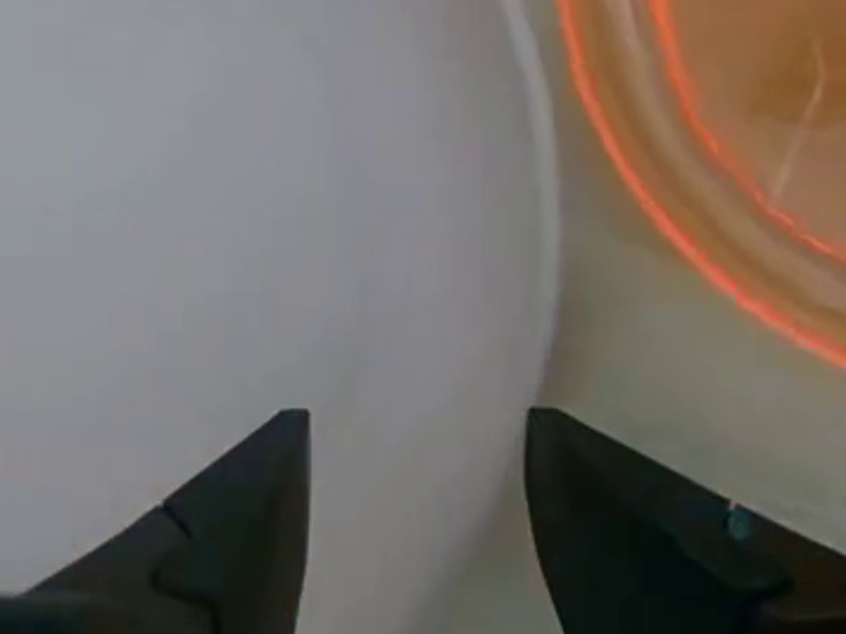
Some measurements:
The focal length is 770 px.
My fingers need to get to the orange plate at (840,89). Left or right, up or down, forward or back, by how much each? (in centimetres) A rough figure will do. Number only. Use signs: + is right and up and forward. (6, 5, 2)
